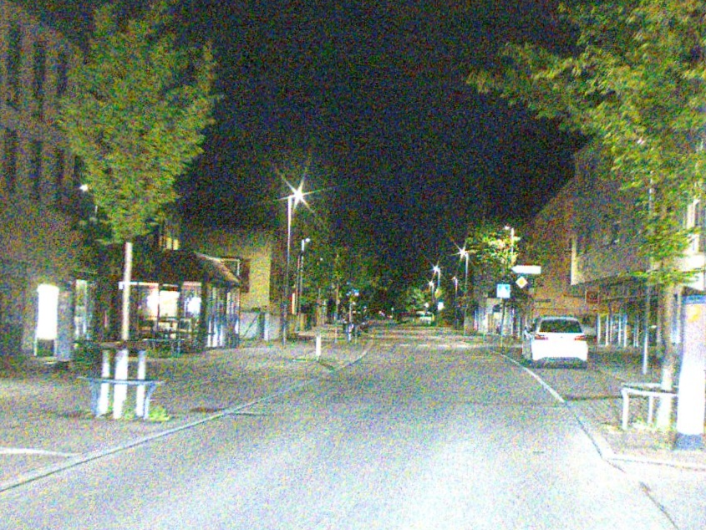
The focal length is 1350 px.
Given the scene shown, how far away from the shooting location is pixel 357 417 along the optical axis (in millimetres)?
20913

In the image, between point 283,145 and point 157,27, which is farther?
point 283,145

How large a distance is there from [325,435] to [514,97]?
512 cm

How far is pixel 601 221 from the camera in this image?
60.6 meters

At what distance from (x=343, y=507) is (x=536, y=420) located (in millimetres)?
9331

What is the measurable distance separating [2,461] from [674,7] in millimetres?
10841

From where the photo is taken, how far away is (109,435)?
55.6ft

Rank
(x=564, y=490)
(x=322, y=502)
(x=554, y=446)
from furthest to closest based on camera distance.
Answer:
(x=554, y=446), (x=564, y=490), (x=322, y=502)

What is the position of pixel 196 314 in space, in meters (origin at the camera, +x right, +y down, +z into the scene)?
(-6.38, 1.97, 56.42)

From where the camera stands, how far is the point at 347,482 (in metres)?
12.9

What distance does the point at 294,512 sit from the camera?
431 inches

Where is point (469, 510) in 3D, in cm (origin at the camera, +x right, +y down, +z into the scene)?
(96, 193, 1106)

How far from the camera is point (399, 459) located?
15.0 metres

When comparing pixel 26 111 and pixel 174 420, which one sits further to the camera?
pixel 26 111

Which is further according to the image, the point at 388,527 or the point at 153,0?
the point at 153,0

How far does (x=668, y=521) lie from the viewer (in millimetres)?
10599

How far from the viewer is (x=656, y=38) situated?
17385mm

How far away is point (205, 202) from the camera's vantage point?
2548 inches

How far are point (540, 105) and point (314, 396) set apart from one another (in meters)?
9.64

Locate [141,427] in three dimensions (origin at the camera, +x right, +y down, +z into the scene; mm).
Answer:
(-2787, 2061, 18191)

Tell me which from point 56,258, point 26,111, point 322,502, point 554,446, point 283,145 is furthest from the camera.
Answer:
point 283,145

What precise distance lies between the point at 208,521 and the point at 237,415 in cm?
1093

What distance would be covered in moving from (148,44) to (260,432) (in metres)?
5.56
